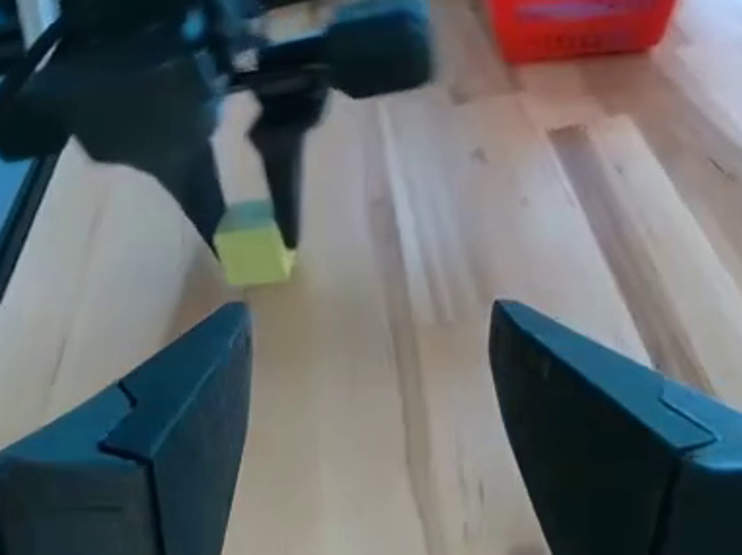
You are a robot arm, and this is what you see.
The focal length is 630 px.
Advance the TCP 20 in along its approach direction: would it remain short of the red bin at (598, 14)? No.
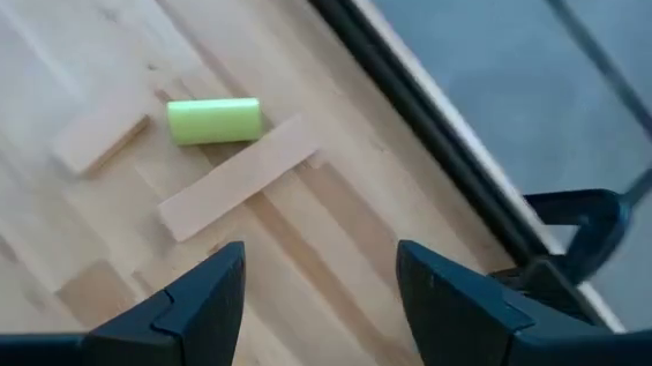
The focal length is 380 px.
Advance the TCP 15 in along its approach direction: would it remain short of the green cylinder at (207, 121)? No.
